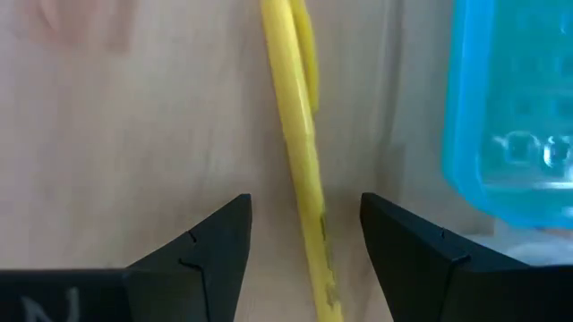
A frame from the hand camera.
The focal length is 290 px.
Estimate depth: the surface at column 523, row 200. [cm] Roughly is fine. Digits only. 10
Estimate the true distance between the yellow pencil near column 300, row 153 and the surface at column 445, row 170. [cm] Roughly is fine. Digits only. 5
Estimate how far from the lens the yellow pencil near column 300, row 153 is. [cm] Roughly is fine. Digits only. 10
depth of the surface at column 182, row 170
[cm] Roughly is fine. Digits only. 11
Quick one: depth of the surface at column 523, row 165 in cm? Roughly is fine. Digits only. 10
